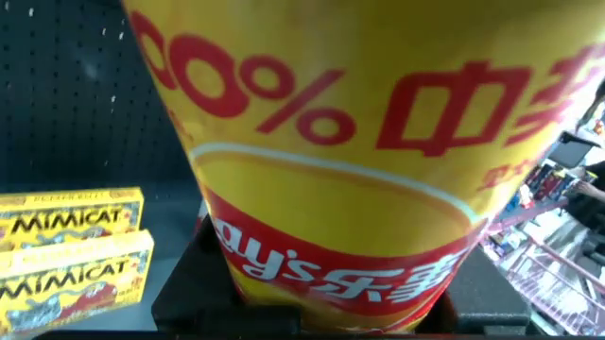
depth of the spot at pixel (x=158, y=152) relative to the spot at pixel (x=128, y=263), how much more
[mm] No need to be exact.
roughly 192 mm
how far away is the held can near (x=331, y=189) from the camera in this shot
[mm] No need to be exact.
roughly 46 mm
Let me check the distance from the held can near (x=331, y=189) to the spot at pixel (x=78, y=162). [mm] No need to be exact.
roughly 589 mm
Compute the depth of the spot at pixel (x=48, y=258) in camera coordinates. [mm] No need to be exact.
roughly 324 mm
